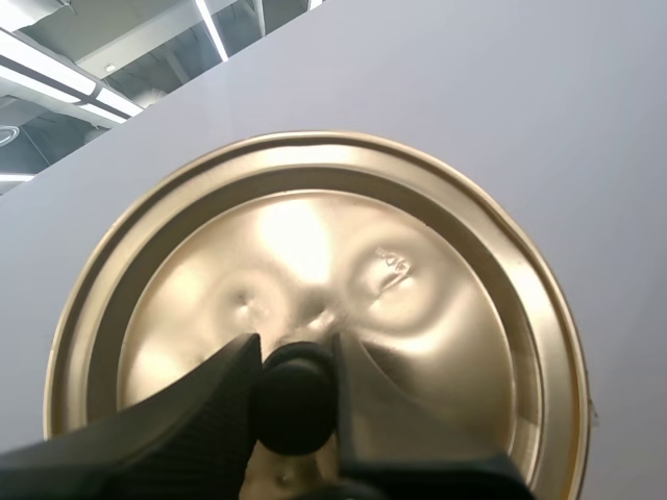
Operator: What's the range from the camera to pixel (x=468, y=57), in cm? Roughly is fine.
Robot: Around 38 centimetres.
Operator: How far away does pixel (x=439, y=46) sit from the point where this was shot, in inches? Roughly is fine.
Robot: Somewhere near 14 inches.
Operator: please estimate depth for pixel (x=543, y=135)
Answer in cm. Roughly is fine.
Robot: The depth is 41 centimetres.
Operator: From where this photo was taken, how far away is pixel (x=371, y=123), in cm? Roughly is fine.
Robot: 37 centimetres.
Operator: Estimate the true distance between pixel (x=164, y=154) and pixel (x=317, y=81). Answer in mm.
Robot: Straight line: 143 millimetres.
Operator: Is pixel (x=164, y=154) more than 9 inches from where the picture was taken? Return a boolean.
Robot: True
